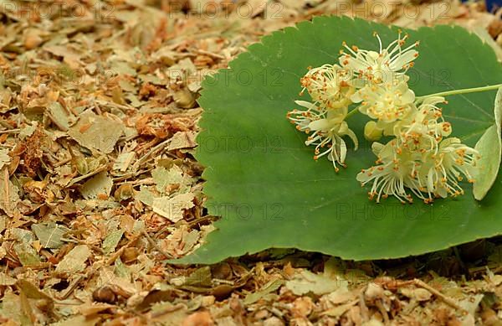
What's the range from the camera to the dried leaf fragment near 97,131 in cm?
22.7
Less than 15 cm from the camera: is that where the linden blossom near 392,117 is? Yes or no?
No
Is the distance from the camera to the spot at pixel 39,138 greater than the distance to the spot at pixel 146,63? Yes or no?
No
closer to camera: the spot at pixel 500,27 or the spot at pixel 99,269?
spot at pixel 99,269
